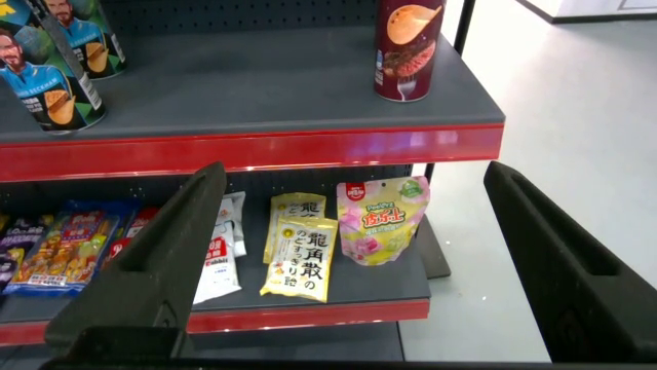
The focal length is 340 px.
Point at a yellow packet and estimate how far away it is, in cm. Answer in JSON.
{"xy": [300, 266], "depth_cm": 70.9}
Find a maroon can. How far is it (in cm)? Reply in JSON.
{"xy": [409, 22], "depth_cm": 32.5}
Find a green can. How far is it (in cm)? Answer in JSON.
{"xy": [42, 72], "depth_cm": 30.8}
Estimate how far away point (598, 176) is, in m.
1.748
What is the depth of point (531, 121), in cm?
204.0
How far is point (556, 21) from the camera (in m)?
3.034
